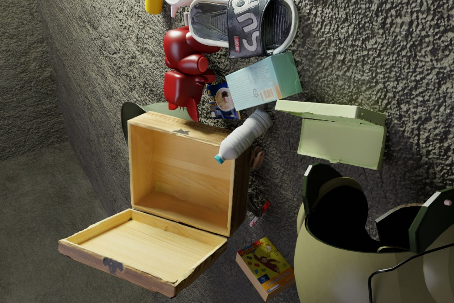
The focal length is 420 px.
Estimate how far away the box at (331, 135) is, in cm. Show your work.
Edges: (275, 109), (386, 128)
Physical size ≈ 17.6 cm
Size in pixels = √((386 − 275)² + (128 − 109)²) = 113 px
Depth = focal length × physical size ÷ size in pixels = 420 × 17.6 ÷ 113 = 65.4 cm
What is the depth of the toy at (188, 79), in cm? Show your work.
Edges: (187, 26), (172, 109)
Physical size ≈ 18.9 cm
Size in pixels = √((187 − 172)² + (109 − 26)²) = 84 px
Depth = focal length × physical size ÷ size in pixels = 420 × 18.9 ÷ 84 = 94.5 cm
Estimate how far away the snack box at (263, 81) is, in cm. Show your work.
Edges: (229, 91), (297, 70)
Physical size ≈ 13.3 cm
Size in pixels = √((297 − 229)² + (91 − 70)²) = 71 px
Depth = focal length × physical size ÷ size in pixels = 420 × 13.3 ÷ 71 = 78.7 cm
